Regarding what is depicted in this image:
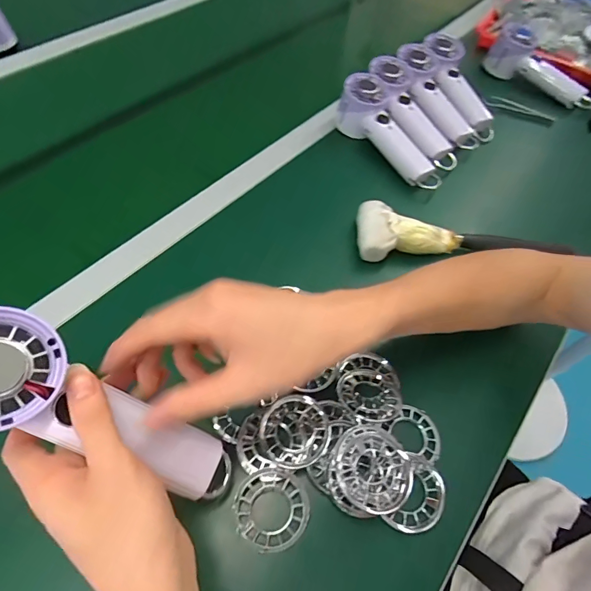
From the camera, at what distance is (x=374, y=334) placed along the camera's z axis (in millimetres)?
250

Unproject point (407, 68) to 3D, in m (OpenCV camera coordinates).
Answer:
(0.165, -0.335, 0.581)

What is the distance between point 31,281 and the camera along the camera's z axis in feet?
2.315

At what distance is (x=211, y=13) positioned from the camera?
4.219 feet

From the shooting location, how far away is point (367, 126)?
21.41 inches

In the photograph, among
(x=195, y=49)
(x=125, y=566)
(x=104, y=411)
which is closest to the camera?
(x=125, y=566)

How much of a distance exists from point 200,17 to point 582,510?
1.585 metres

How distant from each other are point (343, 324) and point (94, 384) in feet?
0.491

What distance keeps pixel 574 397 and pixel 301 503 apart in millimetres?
976

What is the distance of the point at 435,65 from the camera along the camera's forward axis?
1.989ft

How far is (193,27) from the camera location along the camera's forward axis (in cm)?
135.8

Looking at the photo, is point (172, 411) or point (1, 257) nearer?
point (172, 411)

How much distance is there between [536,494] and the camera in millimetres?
421

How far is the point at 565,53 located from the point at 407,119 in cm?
41.4

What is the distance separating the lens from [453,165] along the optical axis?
0.551 meters

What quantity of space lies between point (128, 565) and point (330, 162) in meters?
0.494

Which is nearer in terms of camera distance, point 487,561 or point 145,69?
point 487,561

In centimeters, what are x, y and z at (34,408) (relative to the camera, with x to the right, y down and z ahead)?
(-13.8, 6.0, 20.9)

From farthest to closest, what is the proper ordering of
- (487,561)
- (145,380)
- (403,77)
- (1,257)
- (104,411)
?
(1,257), (403,77), (487,561), (145,380), (104,411)

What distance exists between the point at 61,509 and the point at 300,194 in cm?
46.4

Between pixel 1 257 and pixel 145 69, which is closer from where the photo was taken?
pixel 1 257

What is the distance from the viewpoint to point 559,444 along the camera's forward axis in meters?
1.000

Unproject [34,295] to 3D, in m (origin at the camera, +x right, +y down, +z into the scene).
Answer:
(-0.474, 0.000, 0.716)
